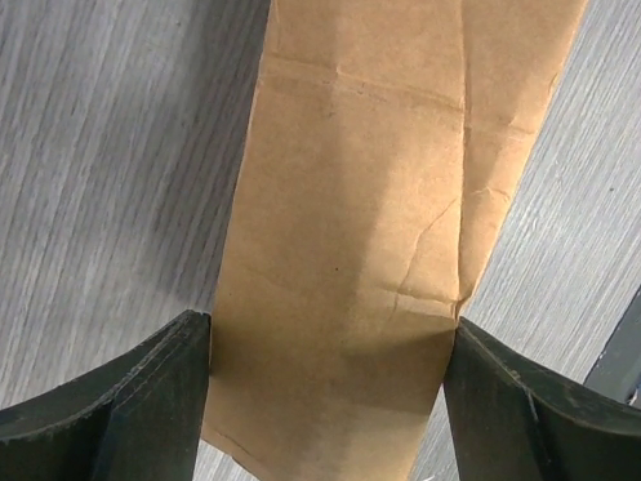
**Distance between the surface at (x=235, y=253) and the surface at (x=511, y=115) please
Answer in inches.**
Approximately 2.9 inches

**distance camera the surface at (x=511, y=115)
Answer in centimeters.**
Approximately 11.2 centimeters

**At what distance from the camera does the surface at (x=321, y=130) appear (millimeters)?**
Approximately 116 millimeters

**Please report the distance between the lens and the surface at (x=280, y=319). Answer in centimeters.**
Approximately 12.8 centimeters

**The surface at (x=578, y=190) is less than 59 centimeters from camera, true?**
Yes

